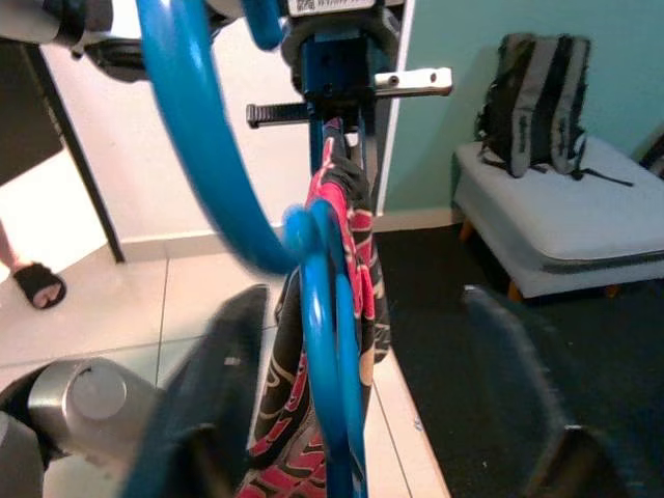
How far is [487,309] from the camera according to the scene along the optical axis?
0.323 feet

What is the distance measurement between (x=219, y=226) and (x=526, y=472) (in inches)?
2.73

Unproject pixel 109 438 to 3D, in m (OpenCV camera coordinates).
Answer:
(-0.197, 0.172, 0.370)

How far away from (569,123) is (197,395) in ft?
4.438

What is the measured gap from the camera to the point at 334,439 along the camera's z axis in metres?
0.093

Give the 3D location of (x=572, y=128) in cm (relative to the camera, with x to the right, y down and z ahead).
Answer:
(68.5, -33.0, 119.0)

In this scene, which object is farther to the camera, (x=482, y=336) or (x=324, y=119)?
(x=324, y=119)

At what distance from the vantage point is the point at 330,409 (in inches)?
3.64

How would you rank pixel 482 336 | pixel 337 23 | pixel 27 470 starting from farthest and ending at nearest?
pixel 27 470 → pixel 337 23 → pixel 482 336

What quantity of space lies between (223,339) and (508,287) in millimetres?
1350

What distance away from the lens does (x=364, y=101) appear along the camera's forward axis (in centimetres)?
21.2

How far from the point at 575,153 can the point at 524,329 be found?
4.403 feet

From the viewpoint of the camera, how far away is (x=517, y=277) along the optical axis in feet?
3.654

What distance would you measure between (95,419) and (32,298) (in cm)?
108.8

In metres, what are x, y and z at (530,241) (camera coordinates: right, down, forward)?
(0.482, -0.006, 1.013)

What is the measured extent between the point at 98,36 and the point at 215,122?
0.364 meters

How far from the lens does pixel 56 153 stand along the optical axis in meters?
1.097

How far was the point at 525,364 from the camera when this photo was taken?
0.079m

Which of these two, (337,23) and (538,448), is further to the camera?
(337,23)

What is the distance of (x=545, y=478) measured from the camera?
0.230 feet

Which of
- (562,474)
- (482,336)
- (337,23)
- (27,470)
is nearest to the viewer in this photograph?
(562,474)

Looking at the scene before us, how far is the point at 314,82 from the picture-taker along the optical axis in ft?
0.679

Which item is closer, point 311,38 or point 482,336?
point 482,336
